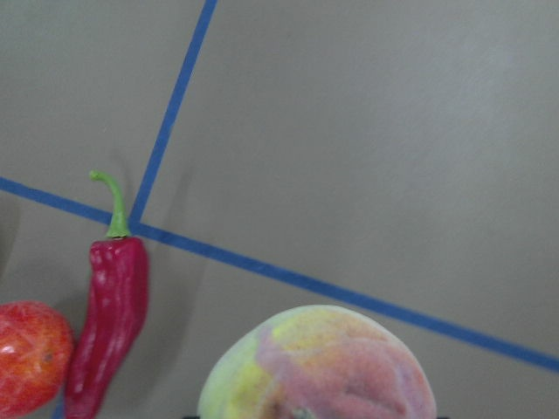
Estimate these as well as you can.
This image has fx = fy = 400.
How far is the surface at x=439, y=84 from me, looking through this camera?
The range from the camera to the surface at x=439, y=84 is 33.2 centimetres.
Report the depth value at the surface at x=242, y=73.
The camera sees the surface at x=242, y=73 at a depth of 34.5 centimetres.
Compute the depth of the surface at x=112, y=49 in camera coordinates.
The surface at x=112, y=49 sits 35.7 centimetres from the camera.
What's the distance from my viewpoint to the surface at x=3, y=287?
The surface at x=3, y=287 appears at a camera distance of 32.8 centimetres.
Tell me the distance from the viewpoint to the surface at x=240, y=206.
In camera coordinates, the surface at x=240, y=206 has a depth of 32.7 centimetres.
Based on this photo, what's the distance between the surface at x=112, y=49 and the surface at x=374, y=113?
The surface at x=112, y=49 and the surface at x=374, y=113 sit about 23.6 centimetres from each other.
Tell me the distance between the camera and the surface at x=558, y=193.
Looking through the camera, the surface at x=558, y=193 is about 31.2 centimetres away.
